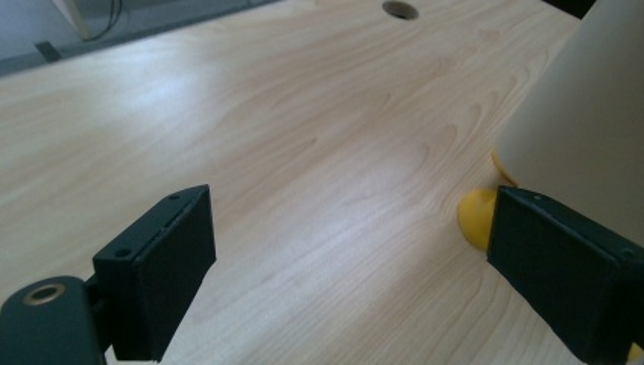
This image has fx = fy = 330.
Q1. Report the depth value at the spot at pixel (x=442, y=327).
A1. 19.3 centimeters

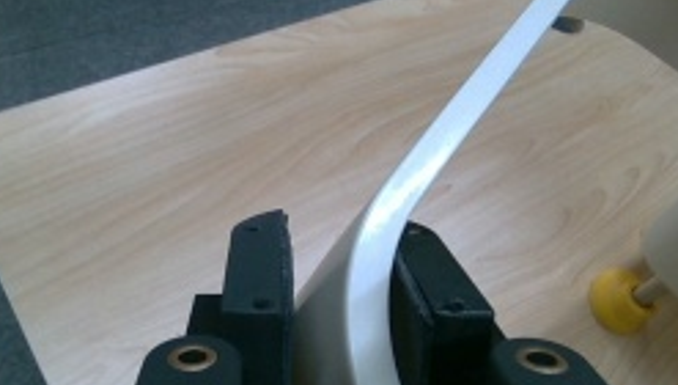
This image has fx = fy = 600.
Q2. Report the depth value at the spot at pixel (x=429, y=210).
A2. 43.7 centimeters

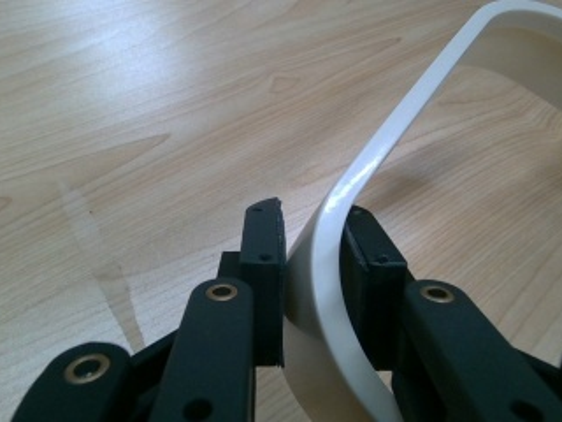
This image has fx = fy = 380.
Q3. Report the depth value at the spot at pixel (x=511, y=27).
A3. 16.5 centimeters

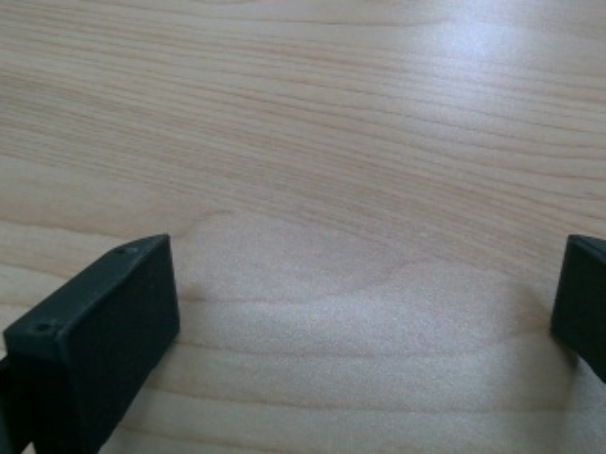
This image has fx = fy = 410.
Q4. Report the depth value at the spot at pixel (x=142, y=409).
A4. 9.5 centimeters

